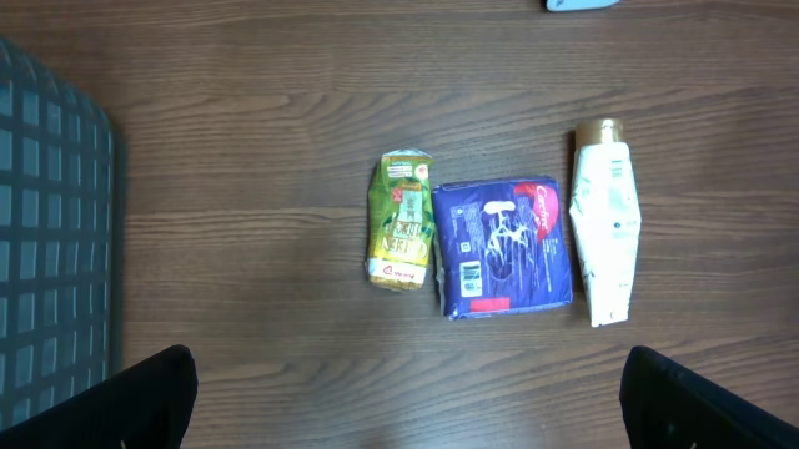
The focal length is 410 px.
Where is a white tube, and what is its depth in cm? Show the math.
Position in the image: (603, 211)
Endpoints: (589, 122), (623, 319)
Span in the image = √((623 - 589)² + (319 - 122)²) = 200 px
Real span ≈ 20.4 cm
Distance from the camera = focal length × real span / span in the image = 410 × 20.4 / 200 = 41.8 cm
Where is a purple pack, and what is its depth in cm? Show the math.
Position in the image: (503, 276)
Endpoints: (494, 181), (508, 313)
Span in the image = √((508 - 494)² + (313 - 181)²) = 133 px
Real span ≈ 12.5 cm
Distance from the camera = focal length × real span / span in the image = 410 × 12.5 / 133 = 38.5 cm
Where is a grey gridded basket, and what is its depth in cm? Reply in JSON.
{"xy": [63, 161], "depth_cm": 32.8}
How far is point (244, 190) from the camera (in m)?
0.430
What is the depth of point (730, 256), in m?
0.450
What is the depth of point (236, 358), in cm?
42.2
